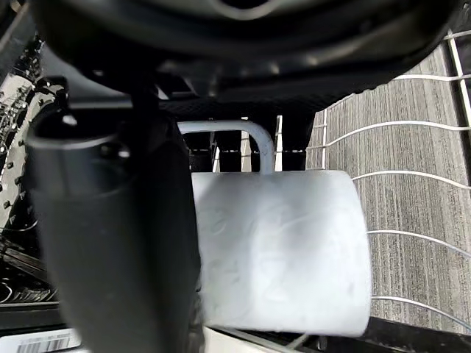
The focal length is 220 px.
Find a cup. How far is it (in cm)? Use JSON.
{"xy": [283, 246], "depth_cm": 8.1}
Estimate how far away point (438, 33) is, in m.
0.043
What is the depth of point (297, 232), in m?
0.082
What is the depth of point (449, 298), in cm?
43.0
